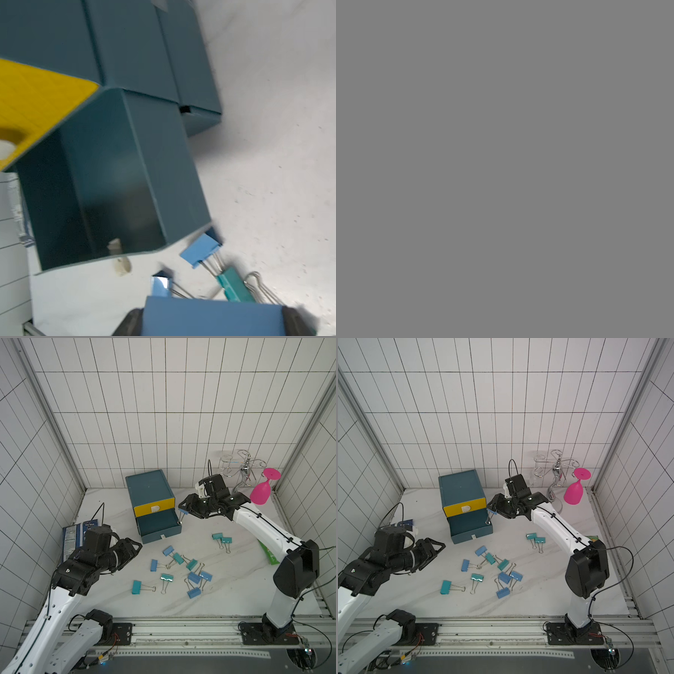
Q1. Given 0.3 m, is the spot at (x=94, y=62) nearer the camera than that?
A1. Yes

Q2. Estimate the distance from the camera to the spot at (x=228, y=32).
A2. Looks like 0.269 m.

Q3. I'd like the distance from the camera to the spot at (x=104, y=19).
A3. It's 0.175 m away.

Q4. Tell me which of the spot at (x=323, y=207) and the spot at (x=93, y=175) is more distant from the lens.
A4. I'd go with the spot at (x=93, y=175).

Q5. For this image, determine the depth of the spot at (x=309, y=297).
A5. 0.220 m or so.

Q6. What's the z-distance of the spot at (x=305, y=0) from the camera?
A6. 0.215 m, roughly.

Q7. Checking: how far is the spot at (x=104, y=19) from the spot at (x=94, y=62)?
A7. approx 0.034 m

Q8. What's the 3D distance the spot at (x=305, y=0) to the spot at (x=323, y=207)?
A8. Somewhere around 0.177 m.

